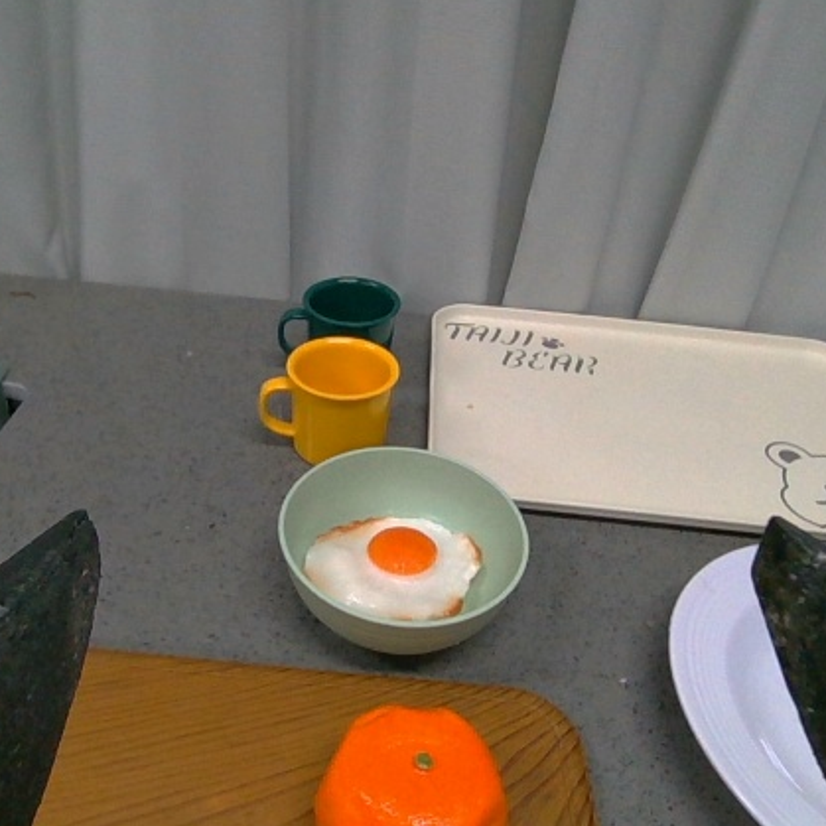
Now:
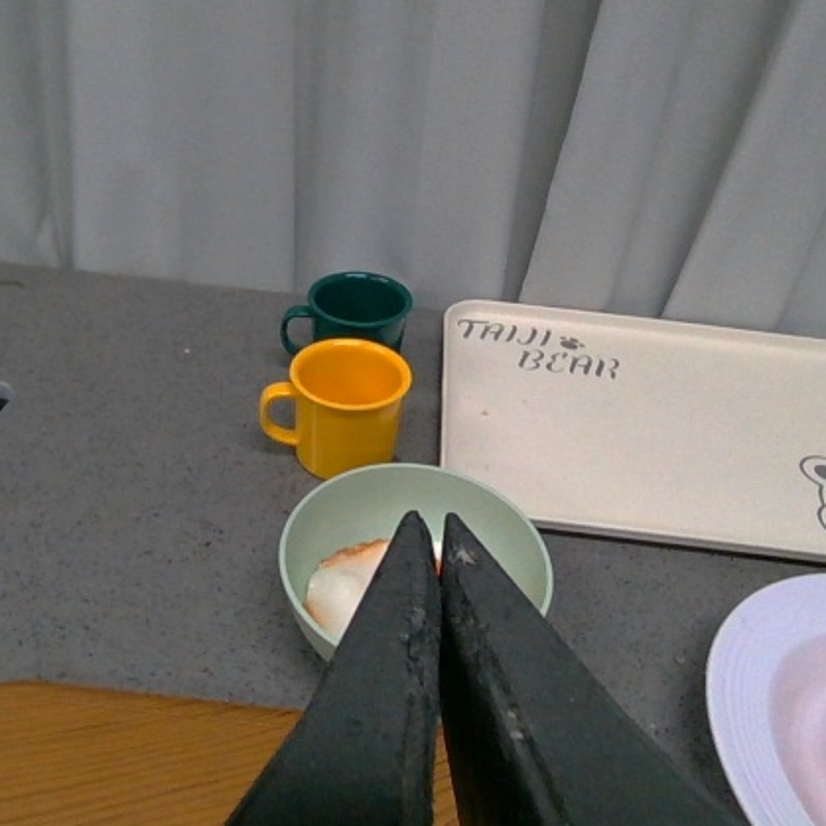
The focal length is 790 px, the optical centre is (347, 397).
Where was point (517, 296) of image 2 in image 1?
[500, 300]
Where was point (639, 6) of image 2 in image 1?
[605, 29]
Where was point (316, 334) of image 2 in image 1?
[310, 333]
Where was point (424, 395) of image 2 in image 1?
[413, 391]
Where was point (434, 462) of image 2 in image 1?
[422, 448]
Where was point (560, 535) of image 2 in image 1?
[540, 514]
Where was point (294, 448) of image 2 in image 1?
[292, 439]
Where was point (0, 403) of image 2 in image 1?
[15, 403]
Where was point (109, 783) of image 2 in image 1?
[126, 730]
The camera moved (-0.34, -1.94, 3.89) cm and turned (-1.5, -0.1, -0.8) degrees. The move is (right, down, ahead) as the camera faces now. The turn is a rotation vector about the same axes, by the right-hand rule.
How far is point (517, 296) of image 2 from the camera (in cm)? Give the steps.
In image 1: (500, 300)
Lens distortion: small
Corrected for the turn = (500, 300) rotated by (1.5, 0.1, 0.8) degrees = (503, 281)
Disparity in y = 281 - 296 = -15 px
Pixels from centre = 281 - 397 = -116 px
Depth = (focal length × move down - pixels from centre × move ahead) / disparity = (790 × (-1.94) - (-116) × 3.89) / (-15) = (-1532.6 - (-451.24)) / (-15) = -1081.36 / (-15) = 72.1 cm
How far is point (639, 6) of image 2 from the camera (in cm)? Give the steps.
In image 1: (605, 29)
Lens distortion: small
Corrected for the turn = (605, 29) rotated by (1.5, 0.1, 0.8) degrees = (615, 7)
Disparity in x = 615 - 639 = -24 px
Pixels from centre = 615 - 347 = 268 px
Depth = (focal length × move right - pixels from centre × move ahead) / disparity = (790 × (-0.34) - 268 × 3.89) / (-24) = (-268.6 - 1042.52) / (-24) = -1311.12 / (-24) = 54.6 cm
